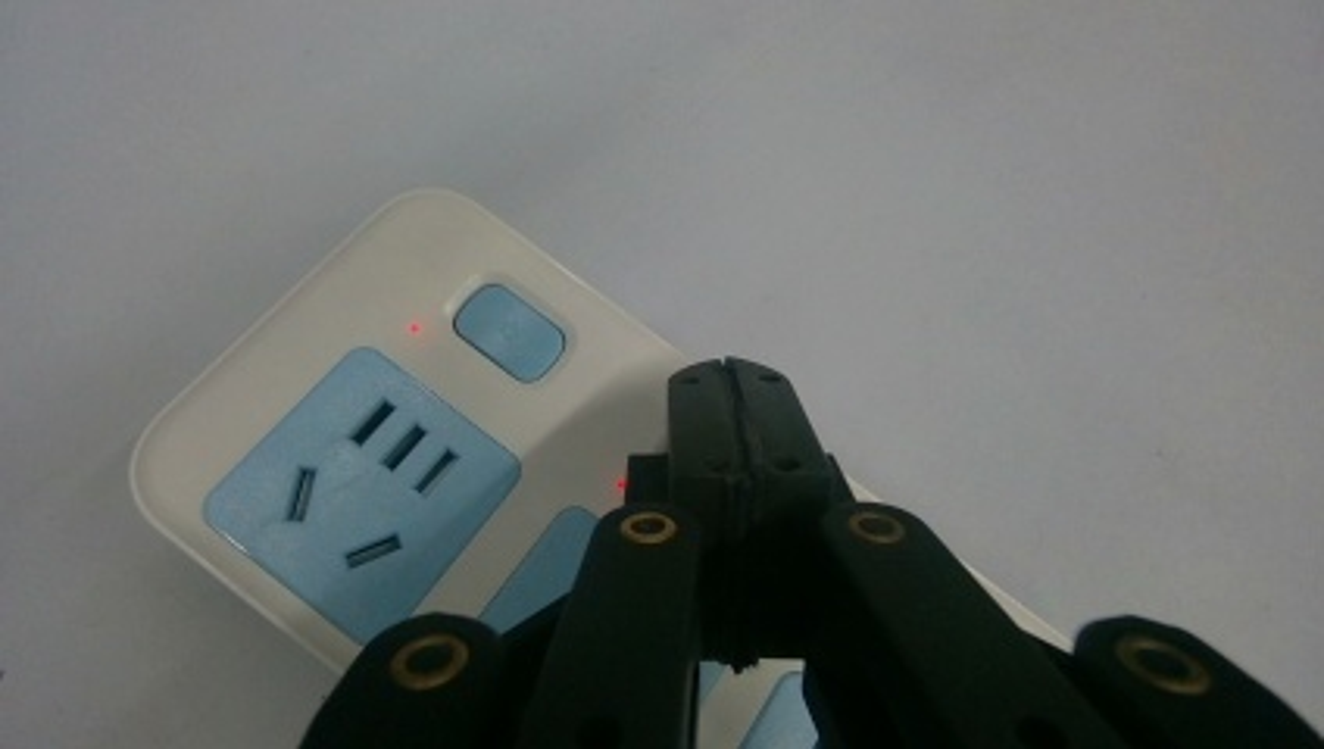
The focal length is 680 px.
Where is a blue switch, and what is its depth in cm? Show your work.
Position in the image: (510, 329)
Edges: (466, 296), (552, 363)
Size in pixels = √((552 - 466)² + (363 - 296)²) = 109 px
True size ≈ 1.8 cm
Distance from the camera = focal length · true size / size in pixels = 680 · 1.8 / 109 = 11.2 cm
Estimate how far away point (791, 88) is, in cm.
17.5
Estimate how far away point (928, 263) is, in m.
0.166
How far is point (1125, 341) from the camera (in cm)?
16.9
